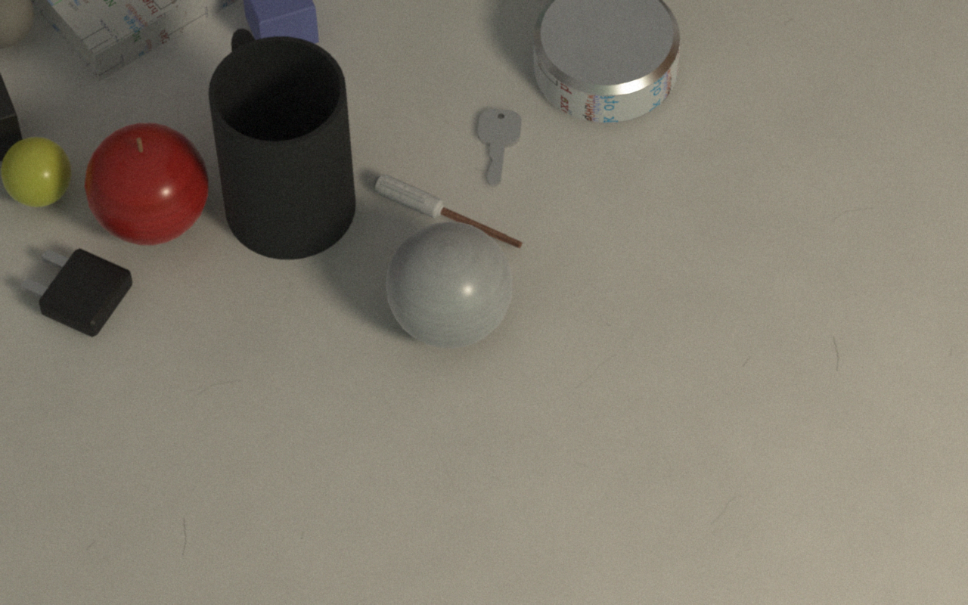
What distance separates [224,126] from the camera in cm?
170.7

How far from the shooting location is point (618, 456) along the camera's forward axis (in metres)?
1.715

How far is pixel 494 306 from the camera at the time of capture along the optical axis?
67.53 inches

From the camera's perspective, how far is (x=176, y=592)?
1673 millimetres

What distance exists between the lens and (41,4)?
1886mm

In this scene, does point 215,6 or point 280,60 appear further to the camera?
point 215,6

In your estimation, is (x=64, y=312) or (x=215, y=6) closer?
(x=64, y=312)

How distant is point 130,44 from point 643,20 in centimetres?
30.1

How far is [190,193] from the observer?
69.30 inches

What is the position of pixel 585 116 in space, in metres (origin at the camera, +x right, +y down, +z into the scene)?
(0.059, -0.108, 1.832)

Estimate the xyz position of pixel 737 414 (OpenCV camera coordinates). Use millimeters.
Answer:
(139, 61, 1729)

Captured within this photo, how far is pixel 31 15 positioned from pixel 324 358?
0.947ft

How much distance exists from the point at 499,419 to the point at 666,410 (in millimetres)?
92

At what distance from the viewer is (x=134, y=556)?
1686 millimetres

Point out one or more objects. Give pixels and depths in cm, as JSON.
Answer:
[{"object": "ball", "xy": [36, 172], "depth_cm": 178.2}, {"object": "key", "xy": [498, 138], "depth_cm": 183.1}]

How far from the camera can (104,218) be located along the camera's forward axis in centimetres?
176.2

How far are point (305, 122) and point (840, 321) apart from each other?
1.059 feet
